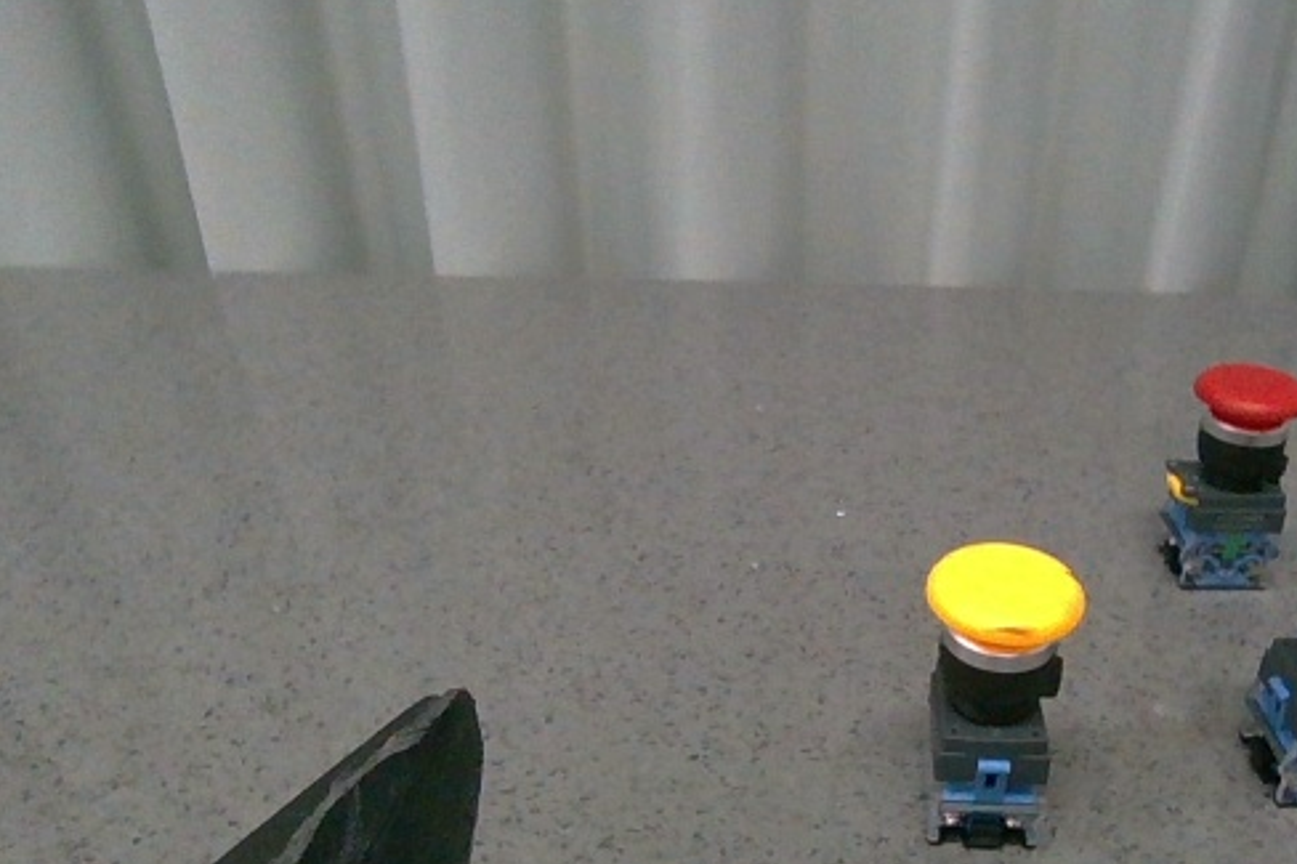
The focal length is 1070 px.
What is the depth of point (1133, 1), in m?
0.619
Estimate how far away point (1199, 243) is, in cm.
67.1
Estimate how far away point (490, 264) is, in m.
0.690
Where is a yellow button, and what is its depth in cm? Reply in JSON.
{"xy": [1005, 596], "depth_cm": 25.6}
